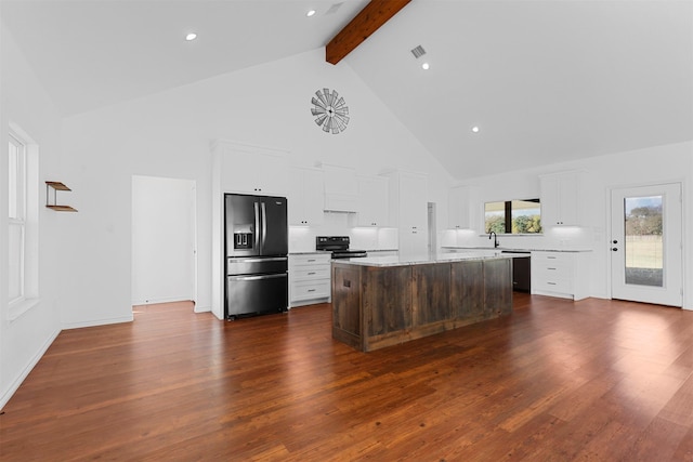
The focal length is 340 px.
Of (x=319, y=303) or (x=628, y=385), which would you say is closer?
(x=628, y=385)

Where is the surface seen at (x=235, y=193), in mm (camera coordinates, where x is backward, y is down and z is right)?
(-4996, -551, -1612)

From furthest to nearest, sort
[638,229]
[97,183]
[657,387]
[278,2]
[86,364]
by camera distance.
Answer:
1. [638,229]
2. [97,183]
3. [278,2]
4. [86,364]
5. [657,387]

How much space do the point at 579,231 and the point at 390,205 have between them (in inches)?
142

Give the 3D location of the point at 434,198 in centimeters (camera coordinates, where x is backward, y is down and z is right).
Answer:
(-834, -79, 214)

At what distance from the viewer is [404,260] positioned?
377 cm

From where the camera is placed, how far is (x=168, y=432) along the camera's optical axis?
205cm

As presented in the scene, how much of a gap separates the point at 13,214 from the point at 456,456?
4.03 m

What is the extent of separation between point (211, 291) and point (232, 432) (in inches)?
143

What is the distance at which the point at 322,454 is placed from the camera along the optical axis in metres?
1.83

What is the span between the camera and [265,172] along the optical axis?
5.23m

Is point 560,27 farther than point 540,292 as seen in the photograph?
No

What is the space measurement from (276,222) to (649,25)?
17.2 ft

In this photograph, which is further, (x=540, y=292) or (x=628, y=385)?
(x=540, y=292)

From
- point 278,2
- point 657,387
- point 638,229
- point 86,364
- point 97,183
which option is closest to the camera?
point 657,387

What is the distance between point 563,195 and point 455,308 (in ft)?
12.9

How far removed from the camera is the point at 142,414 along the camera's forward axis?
88.9 inches

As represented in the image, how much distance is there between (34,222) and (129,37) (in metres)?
1.99

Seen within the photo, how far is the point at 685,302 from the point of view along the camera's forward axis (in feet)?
17.5

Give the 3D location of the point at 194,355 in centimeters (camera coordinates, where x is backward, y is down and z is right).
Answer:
(-338, 122, -150)

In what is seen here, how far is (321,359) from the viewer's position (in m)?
3.24

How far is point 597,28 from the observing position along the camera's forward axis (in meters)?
4.22

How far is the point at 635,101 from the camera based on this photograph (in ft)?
16.5
